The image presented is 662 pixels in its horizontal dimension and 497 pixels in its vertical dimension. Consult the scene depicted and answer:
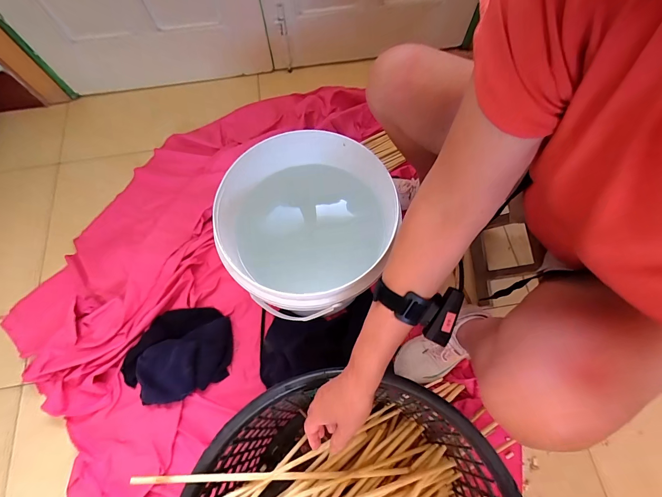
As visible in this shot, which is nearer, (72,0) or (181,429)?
(181,429)

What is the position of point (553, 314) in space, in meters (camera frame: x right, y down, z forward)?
(0.237, 0.070, 0.330)

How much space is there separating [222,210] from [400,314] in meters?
0.337

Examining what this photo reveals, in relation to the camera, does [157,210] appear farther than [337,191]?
Yes

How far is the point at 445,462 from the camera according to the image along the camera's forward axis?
1.779ft

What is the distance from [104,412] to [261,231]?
51.3cm

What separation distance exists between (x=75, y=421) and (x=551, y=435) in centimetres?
84.9

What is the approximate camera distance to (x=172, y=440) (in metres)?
0.646

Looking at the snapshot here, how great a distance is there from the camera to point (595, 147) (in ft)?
0.673

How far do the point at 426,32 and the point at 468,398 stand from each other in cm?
101.3

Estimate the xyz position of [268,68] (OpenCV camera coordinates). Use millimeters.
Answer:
(-188, -541, 937)

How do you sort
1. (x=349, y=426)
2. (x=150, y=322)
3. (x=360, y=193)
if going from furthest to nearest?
1. (x=150, y=322)
2. (x=360, y=193)
3. (x=349, y=426)

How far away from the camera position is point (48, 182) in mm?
899

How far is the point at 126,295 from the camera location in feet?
2.460

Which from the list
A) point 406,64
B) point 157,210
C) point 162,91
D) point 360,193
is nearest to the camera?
point 406,64

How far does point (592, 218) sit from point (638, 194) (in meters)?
0.048

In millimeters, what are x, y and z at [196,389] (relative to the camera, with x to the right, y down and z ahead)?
(-288, 303, 667)

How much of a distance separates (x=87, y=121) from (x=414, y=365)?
46.10 inches

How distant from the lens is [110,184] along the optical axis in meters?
0.879

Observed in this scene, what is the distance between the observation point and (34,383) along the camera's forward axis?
69.4 cm

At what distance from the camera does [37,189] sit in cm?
89.0

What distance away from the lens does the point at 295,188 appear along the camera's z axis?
642 mm
